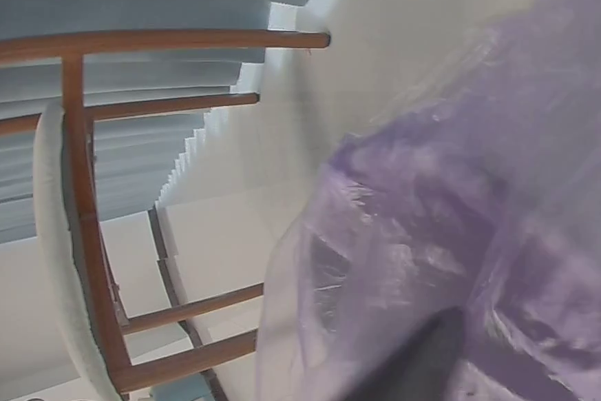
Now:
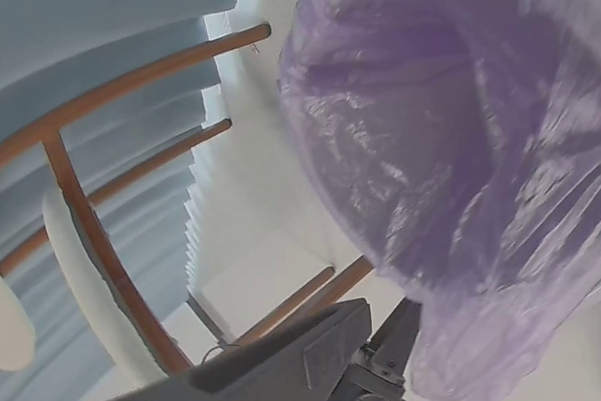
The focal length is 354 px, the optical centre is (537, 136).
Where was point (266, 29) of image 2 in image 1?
[326, 39]
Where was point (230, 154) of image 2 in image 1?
[245, 120]
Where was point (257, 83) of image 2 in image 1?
[297, 75]
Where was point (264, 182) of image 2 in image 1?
[268, 168]
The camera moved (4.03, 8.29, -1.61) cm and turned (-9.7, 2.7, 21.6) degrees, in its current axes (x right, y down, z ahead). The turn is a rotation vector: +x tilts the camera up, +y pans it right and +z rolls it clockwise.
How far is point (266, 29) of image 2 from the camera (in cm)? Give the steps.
In image 1: (326, 39)
Lens distortion: too large to triangulate
Depth by eye ≈ 50.2 cm
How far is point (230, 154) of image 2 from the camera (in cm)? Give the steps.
In image 1: (245, 120)
Lens distortion: too large to triangulate
Depth by eye ≈ 74.3 cm
